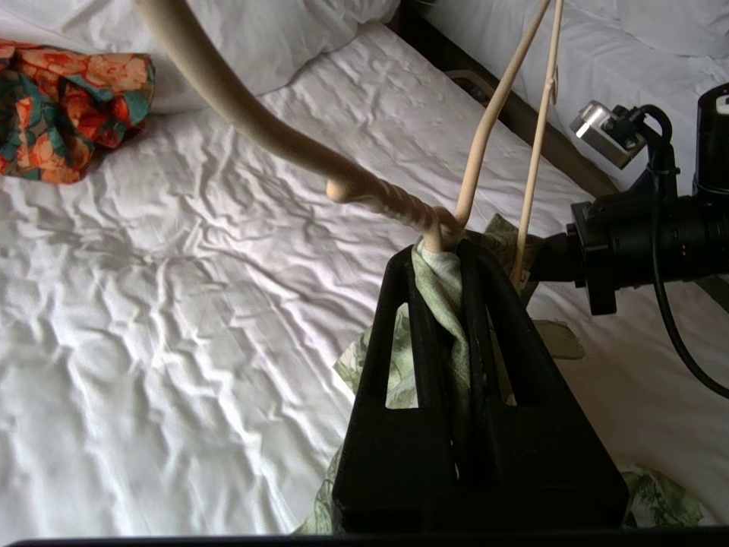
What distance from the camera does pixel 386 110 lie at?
95.7 cm

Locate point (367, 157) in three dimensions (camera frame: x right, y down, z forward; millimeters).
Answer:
(5, -199, 856)

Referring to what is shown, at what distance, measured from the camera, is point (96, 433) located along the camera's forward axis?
1.714ft

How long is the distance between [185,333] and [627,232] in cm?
49.7

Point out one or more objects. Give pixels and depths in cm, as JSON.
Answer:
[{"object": "orange garment", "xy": [22, 99], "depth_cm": 74.6}]

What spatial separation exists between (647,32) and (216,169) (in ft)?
3.887

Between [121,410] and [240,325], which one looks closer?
[121,410]

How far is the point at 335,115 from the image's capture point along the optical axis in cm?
94.3

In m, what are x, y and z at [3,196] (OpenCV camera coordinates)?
(-0.529, -0.113, 0.748)

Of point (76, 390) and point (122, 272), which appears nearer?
point (76, 390)

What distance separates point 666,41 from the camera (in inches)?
48.45

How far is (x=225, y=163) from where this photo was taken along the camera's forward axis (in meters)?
0.834

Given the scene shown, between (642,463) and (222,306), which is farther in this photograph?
(222,306)

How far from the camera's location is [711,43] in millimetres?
1162

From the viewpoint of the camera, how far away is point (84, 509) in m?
0.473

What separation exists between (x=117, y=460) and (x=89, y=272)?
26.8 cm

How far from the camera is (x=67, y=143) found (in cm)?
76.8

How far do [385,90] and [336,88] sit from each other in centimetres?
9.9
